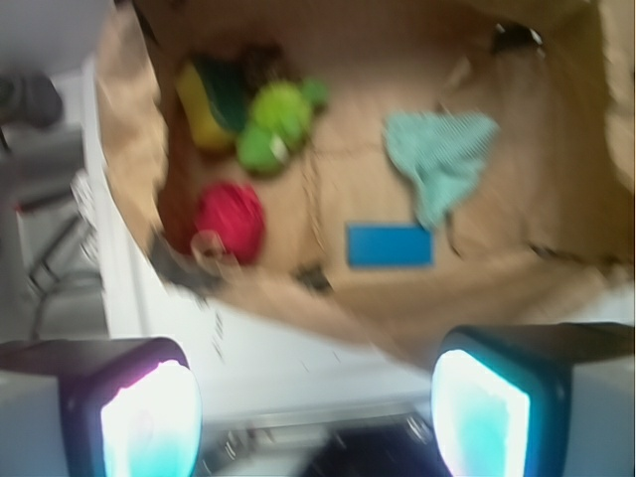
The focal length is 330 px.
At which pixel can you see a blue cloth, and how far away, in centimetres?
439,155, 22.5 centimetres
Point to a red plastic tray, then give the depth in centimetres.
I'd need a view that shows the red plastic tray, and this one doesn't.
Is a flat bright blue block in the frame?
Yes
